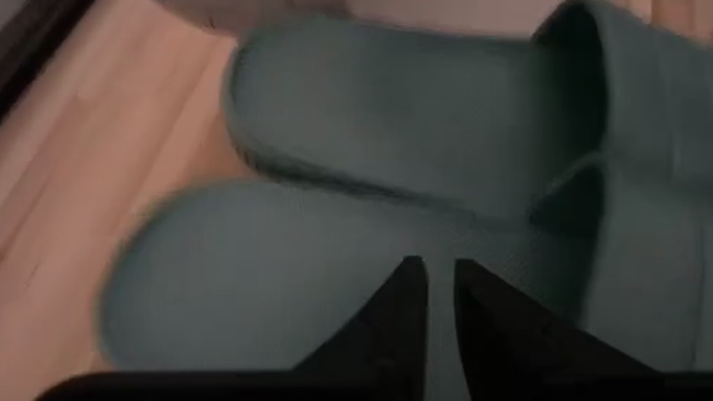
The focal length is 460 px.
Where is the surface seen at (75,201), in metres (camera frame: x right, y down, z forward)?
(-0.214, 0.001, 0.368)

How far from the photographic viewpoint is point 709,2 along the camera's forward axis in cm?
45.9

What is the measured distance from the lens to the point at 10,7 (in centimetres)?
43.5

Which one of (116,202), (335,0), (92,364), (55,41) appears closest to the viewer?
(335,0)

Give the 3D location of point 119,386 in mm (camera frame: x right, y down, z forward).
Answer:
(-18, 14, 37)

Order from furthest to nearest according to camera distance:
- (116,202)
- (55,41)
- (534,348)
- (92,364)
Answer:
(55,41)
(116,202)
(92,364)
(534,348)

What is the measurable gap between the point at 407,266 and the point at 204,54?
1.274 ft

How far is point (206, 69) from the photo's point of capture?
16.49 inches

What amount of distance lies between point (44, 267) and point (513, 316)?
37.1cm

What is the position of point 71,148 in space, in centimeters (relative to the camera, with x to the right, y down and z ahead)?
(-22.8, -4.1, 38.7)

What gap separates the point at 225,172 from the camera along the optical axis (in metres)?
0.37

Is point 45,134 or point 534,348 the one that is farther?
point 45,134

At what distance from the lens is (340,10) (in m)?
0.20

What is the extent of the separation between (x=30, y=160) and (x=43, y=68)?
9.3 centimetres

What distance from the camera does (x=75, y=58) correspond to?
16.79 inches

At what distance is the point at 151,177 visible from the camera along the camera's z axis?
0.37 metres

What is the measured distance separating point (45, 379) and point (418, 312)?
333mm

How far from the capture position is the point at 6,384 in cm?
31.3

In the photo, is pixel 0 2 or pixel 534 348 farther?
pixel 0 2

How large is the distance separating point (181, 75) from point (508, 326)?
41.1cm

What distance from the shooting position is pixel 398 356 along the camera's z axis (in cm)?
6.1

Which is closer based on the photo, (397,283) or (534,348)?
(534,348)
